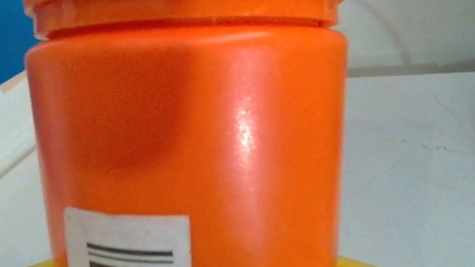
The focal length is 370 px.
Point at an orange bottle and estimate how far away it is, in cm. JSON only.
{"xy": [188, 70], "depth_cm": 4.7}
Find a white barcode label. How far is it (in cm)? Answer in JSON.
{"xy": [130, 261], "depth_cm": 5.3}
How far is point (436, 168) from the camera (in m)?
0.392
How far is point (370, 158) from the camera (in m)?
0.433
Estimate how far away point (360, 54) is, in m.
0.639
